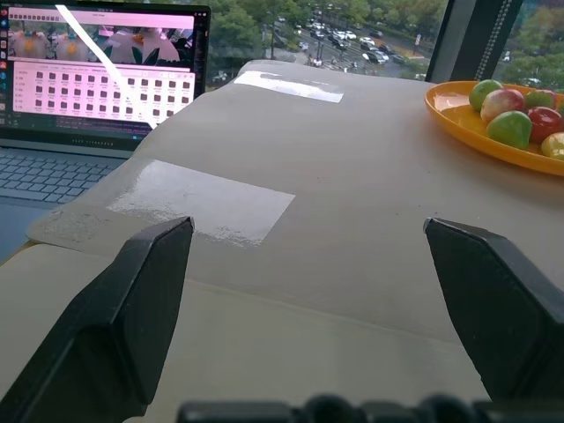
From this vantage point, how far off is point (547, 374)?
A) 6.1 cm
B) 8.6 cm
A)

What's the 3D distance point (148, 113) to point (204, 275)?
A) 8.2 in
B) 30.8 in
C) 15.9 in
C)

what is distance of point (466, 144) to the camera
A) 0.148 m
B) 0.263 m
B)

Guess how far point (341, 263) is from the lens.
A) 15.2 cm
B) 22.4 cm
A)

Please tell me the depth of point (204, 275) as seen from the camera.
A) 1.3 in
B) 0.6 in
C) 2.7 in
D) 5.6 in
D)

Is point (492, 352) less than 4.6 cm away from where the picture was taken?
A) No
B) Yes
A)

